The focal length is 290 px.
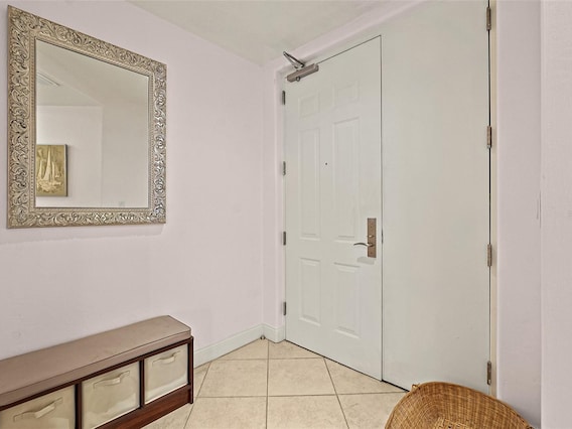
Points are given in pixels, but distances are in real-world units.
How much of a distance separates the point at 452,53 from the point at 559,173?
5.59 ft

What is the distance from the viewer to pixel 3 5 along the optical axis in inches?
55.2

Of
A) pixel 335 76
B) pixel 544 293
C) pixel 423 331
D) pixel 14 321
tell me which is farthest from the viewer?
pixel 335 76

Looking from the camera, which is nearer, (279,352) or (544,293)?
(544,293)

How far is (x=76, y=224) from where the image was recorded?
1.63 metres

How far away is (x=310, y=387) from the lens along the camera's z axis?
1.90m

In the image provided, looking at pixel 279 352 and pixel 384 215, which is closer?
pixel 384 215

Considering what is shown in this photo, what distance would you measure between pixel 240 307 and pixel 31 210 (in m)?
1.61

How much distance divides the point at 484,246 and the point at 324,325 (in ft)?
4.18

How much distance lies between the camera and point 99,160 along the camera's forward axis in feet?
5.67

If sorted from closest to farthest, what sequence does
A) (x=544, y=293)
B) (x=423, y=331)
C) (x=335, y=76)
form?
1. (x=544, y=293)
2. (x=423, y=331)
3. (x=335, y=76)

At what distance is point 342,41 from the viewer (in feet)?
6.93

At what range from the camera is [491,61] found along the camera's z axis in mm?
1482

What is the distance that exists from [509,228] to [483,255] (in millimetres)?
234

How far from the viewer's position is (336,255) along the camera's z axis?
2.21 m

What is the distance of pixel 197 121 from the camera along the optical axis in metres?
2.21

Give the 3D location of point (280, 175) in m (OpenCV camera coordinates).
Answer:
(-0.05, -0.35, 2.60)

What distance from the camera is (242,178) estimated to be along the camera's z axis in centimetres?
254

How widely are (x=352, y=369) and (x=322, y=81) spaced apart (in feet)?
7.09

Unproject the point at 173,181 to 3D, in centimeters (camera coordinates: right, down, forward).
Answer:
(-80, -23, 207)

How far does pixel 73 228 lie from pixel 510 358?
7.65 feet

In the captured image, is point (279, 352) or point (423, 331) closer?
point (423, 331)

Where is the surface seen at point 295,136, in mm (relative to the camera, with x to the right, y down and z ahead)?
(80, -662, 2484)
